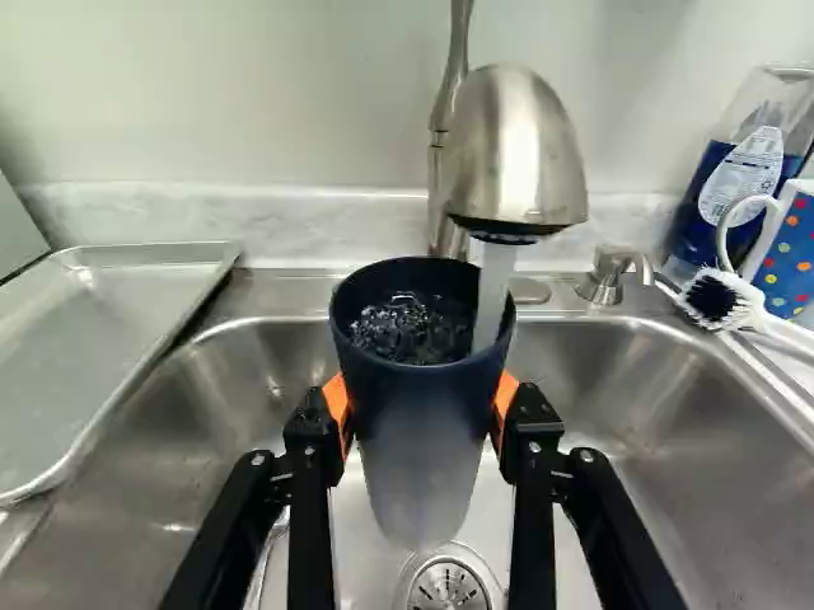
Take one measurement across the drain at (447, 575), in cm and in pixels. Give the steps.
Real size ≈ 9.8 cm
Opposite edges: (401, 575), (492, 575)
Apparent size = 492 - 401 = 91 px
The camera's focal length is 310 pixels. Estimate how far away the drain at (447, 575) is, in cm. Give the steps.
Depth = focal length × real size / apparent size = 310 × 9.8 / 91 = 33.4 cm
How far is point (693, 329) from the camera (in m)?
0.33
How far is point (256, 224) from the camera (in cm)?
39.1
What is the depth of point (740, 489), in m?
0.27
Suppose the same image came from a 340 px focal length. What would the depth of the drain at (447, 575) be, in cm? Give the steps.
Depth = focal length × real size / apparent size = 340 × 9.8 / 91 = 36.6 cm
